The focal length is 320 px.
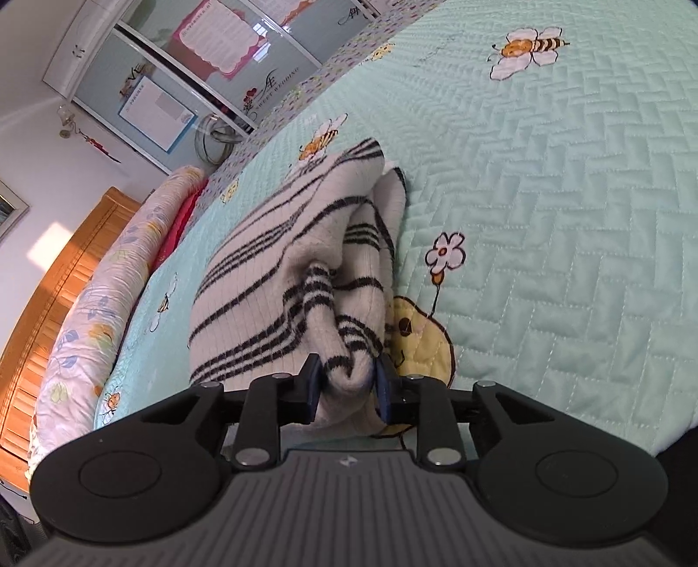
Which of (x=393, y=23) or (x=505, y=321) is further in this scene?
(x=393, y=23)

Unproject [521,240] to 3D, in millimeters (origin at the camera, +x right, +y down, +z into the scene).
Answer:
(93, -24, 161)

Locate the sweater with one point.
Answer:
(279, 279)

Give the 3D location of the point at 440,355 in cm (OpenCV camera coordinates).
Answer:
(4.7, 3.7, 16.3)

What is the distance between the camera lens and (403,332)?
0.190m

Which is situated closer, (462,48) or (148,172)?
(462,48)

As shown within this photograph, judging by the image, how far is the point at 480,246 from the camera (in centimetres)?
17.9

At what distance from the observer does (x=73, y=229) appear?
1374 millimetres

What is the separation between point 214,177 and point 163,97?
1234 mm

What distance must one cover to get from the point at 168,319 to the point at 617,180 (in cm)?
77.1

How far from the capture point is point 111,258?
0.982 metres

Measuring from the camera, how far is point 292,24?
1710mm

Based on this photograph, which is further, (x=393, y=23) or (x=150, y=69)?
(x=150, y=69)

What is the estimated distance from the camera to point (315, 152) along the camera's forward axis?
50.9 cm

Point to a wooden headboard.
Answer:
[57, 271]

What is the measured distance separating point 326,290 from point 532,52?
1.085 ft

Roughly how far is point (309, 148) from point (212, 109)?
2.096 metres

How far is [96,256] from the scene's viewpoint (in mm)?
1297

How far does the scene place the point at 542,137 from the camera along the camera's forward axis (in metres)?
0.183

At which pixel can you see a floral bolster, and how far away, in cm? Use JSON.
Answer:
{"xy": [109, 284], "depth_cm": 89.5}
